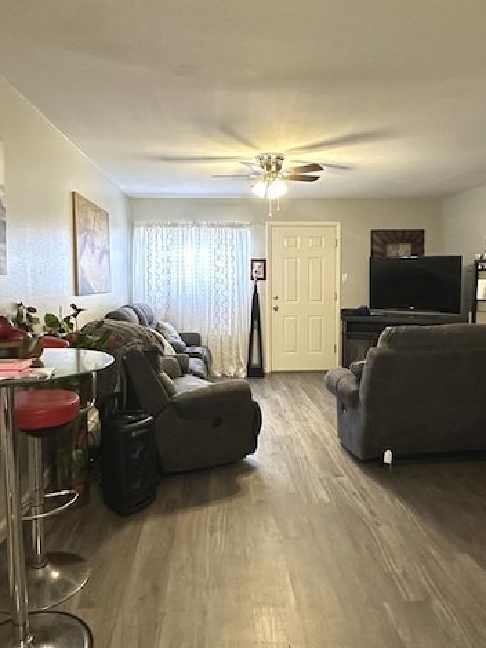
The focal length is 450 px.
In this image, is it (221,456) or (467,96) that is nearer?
(467,96)

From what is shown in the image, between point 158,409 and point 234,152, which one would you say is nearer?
point 158,409

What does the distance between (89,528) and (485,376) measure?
105 inches

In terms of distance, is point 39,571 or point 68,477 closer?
point 39,571

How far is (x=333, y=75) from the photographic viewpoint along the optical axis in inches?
91.6

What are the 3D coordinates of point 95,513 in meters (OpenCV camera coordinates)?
(-0.84, 1.08, 2.62)

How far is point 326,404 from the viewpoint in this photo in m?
4.84

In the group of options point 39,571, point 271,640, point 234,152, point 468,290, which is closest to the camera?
point 271,640

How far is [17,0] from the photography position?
169 centimetres

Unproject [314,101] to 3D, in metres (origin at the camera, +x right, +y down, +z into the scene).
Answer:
(0.43, -1.35, 2.68)

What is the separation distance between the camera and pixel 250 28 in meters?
1.87

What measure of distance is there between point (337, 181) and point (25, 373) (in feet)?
14.5

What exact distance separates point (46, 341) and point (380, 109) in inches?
95.5

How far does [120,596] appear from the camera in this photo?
194cm

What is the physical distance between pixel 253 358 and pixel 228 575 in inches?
166

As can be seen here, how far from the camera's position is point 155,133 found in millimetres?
3233

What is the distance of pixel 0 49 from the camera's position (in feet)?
6.77

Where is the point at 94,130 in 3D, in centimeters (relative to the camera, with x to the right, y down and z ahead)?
(-106, -139, 318)

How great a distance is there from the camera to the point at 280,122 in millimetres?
3017

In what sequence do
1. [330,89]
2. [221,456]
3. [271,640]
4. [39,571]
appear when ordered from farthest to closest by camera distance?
[221,456], [330,89], [39,571], [271,640]

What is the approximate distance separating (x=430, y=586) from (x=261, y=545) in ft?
2.59

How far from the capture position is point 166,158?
3.93 m

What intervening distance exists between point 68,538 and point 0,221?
1.68 meters
